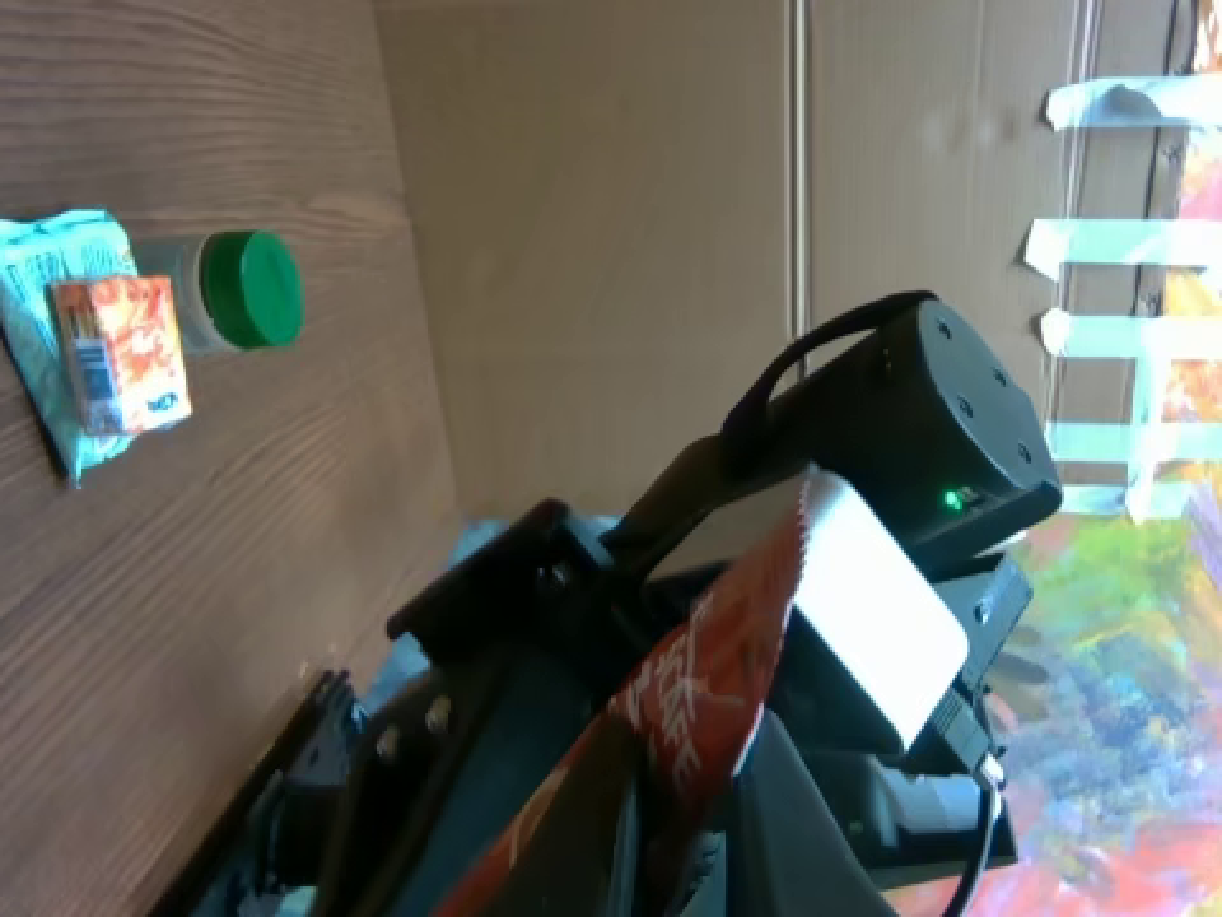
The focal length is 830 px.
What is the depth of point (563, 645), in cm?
17.1
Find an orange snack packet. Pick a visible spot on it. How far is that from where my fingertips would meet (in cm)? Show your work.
Where the fingertips would meet: at (666, 752), depth ≈ 9.5 cm
Orange snack packet: at (115, 314), depth ≈ 39.2 cm
Forward = object depth - fingertip depth = 39.2 - 9.5 = 29.7 cm
Right of the fingertips ≈ -26.6 cm
Down from the fingertips ≈ -10.3 cm
Distance = √(forward² + right² + down²) = √(29.7² + (-26.6)² + (-10.3)²) = 41.2 cm
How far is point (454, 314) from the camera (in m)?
0.961
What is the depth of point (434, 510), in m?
0.949
